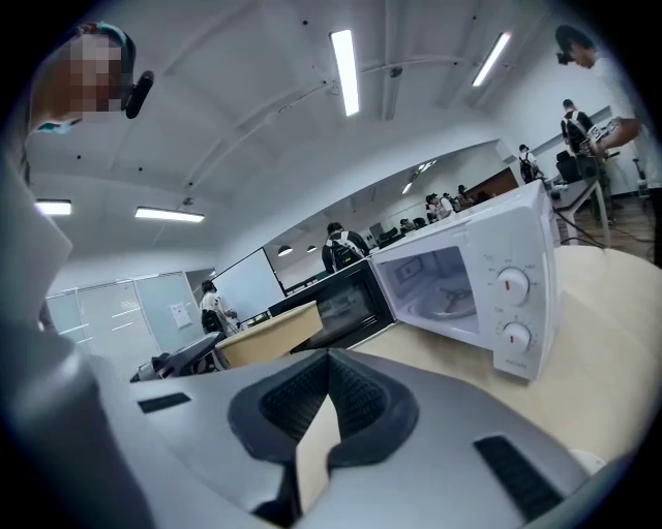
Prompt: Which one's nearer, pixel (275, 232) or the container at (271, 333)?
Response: The container at (271, 333) is nearer.

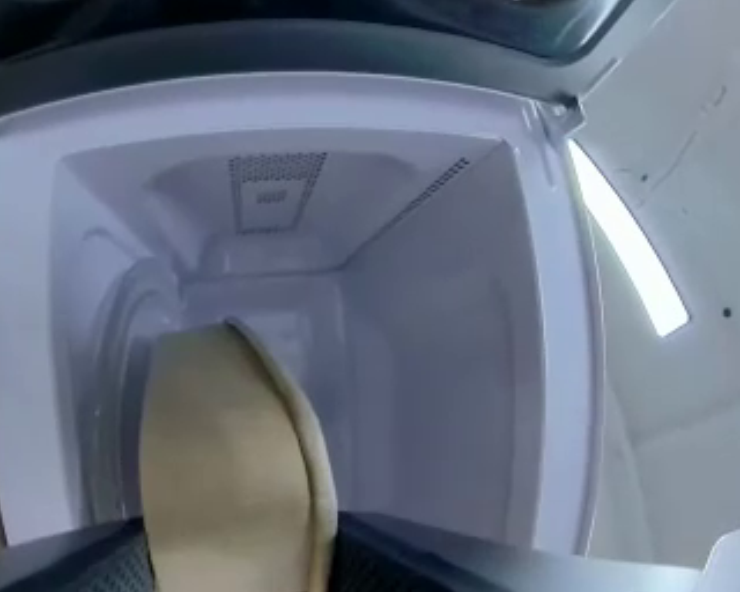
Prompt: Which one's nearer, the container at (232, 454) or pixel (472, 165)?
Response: The container at (232, 454) is nearer.

